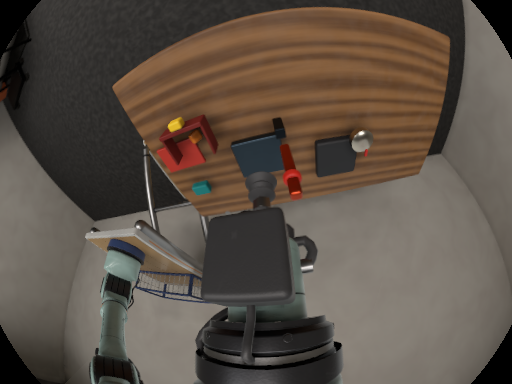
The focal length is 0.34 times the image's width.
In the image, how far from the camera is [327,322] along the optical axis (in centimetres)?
5.6

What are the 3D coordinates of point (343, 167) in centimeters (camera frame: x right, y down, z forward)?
(26.7, -7.5, 48.2)

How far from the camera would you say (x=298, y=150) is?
472mm

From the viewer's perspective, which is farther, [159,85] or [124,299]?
[124,299]

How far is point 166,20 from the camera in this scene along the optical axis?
58.3 cm

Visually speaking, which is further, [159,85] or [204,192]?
[204,192]

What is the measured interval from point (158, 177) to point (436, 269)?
8.561 ft

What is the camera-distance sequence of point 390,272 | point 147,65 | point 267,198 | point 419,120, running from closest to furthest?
1. point 267,198
2. point 147,65
3. point 419,120
4. point 390,272

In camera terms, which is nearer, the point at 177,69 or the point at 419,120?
the point at 177,69

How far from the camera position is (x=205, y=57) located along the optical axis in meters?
0.280

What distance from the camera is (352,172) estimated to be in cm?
53.4

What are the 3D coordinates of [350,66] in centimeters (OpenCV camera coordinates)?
(21.8, -28.9, 28.5)

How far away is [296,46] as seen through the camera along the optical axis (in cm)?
26.5

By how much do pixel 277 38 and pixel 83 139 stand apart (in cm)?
203.2

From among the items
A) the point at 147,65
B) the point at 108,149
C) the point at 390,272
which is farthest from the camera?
the point at 108,149

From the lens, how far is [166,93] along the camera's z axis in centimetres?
33.0

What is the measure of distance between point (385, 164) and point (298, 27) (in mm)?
524

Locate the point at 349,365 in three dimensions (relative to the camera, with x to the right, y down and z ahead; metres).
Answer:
(0.568, 1.055, 0.559)

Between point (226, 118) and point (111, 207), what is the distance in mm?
2626

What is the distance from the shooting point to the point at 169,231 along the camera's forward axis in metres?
1.654

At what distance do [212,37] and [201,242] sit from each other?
1.500 meters

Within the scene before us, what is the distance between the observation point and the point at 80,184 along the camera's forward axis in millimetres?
1566

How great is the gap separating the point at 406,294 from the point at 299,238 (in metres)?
1.355
